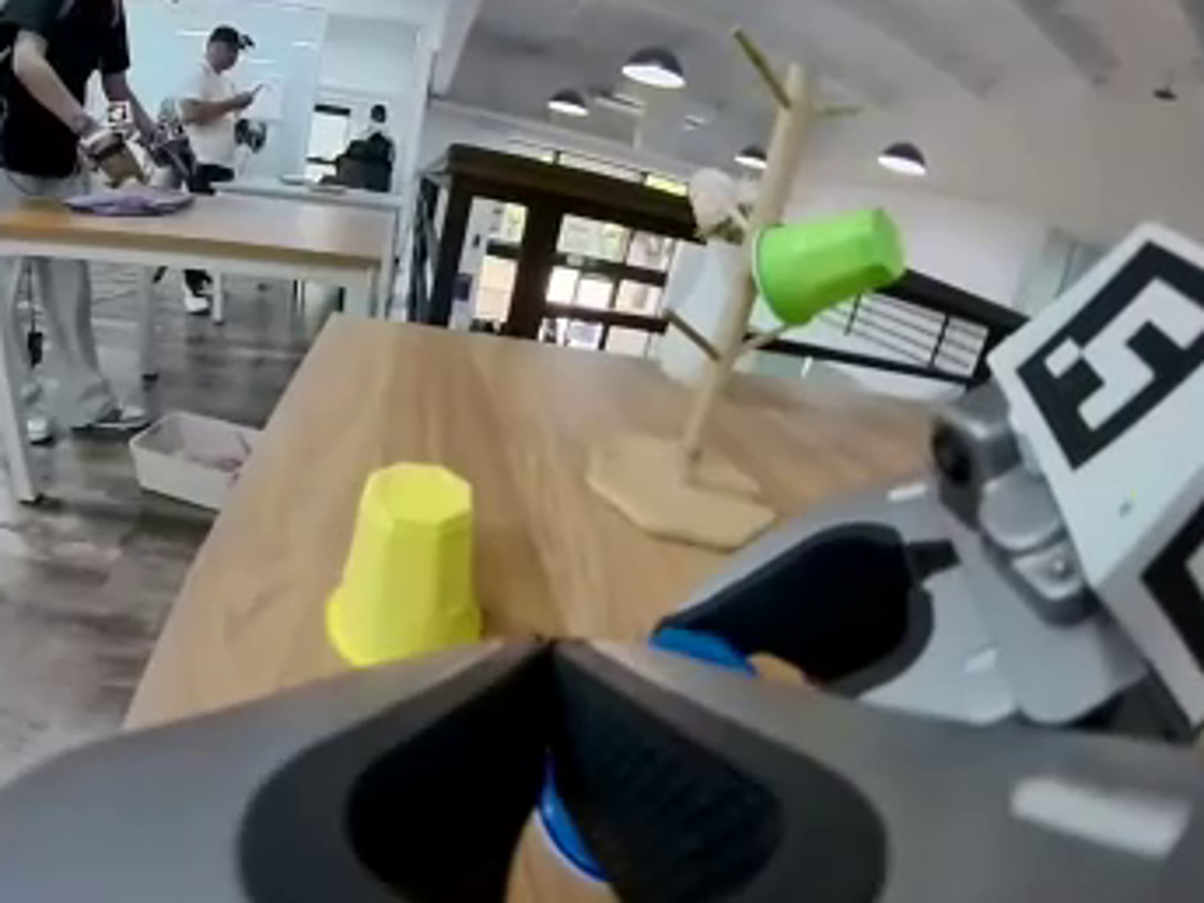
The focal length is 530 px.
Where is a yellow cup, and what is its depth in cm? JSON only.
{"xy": [400, 600], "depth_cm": 21.5}
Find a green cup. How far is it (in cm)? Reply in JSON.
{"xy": [820, 264], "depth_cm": 30.2}
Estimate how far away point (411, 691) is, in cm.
8.1
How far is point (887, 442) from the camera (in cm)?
68.8
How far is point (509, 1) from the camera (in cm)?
550.2
